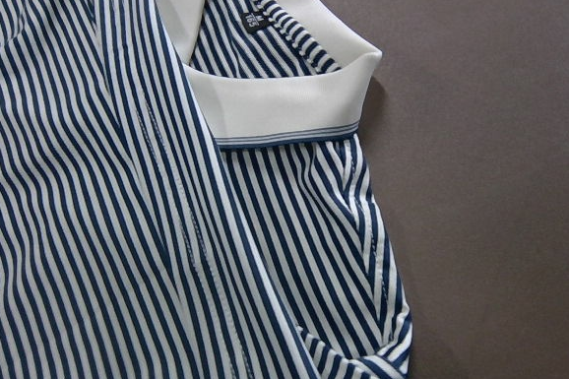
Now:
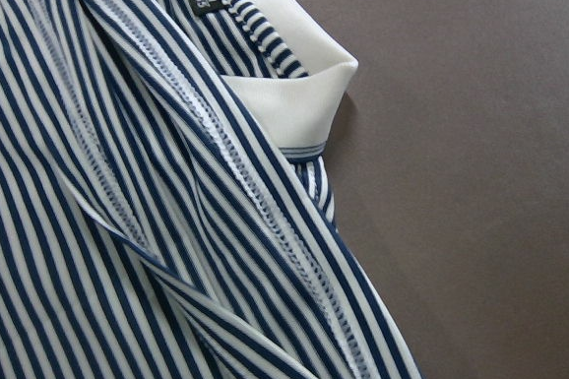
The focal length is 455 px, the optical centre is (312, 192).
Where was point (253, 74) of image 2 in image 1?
[296, 74]
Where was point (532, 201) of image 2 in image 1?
[551, 155]
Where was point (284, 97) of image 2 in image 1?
[320, 89]
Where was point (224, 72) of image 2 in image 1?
[273, 75]
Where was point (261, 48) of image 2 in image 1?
[301, 52]
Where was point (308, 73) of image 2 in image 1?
[341, 66]
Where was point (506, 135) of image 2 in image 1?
[524, 99]
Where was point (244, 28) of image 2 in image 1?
[287, 38]
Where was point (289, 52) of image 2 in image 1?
[324, 52]
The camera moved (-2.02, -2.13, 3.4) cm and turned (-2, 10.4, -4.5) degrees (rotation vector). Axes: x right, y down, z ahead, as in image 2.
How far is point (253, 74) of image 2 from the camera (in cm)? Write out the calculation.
Same point in image 1: (296, 74)
Lens distortion: small
With the camera's turn undone = (296, 74) rotated by (2, -10.4, 4.5) degrees = (222, 50)
Parallax in x = 222 - 253 = -31 px
Pixels from centre = 222 - 312 = -90 px
Depth = (focal length × move right - pixels from centre × move ahead) / parallax = (455 × (-2.02) - (-90) × 3.4) / (-31) = (-919.1 - (-306)) / (-31) = -613.1 / (-31) = 19.8 cm
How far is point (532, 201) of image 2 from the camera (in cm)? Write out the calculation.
Same point in image 1: (551, 155)
Lens distortion: small
With the camera's turn undone = (551, 155) rotated by (2, -10.4, 4.5) degrees = (457, 157)
Parallax in x = 457 - 532 = -75 px
Pixels from centre = 457 - 312 = 145 px
Depth = (focal length × move right - pixels from centre × move ahead) / parallax = (455 × (-2.02) - 145 × 3.4) / (-75) = (-919.1 - 493) / (-75) = -1412.1 / (-75) = 18.8 cm
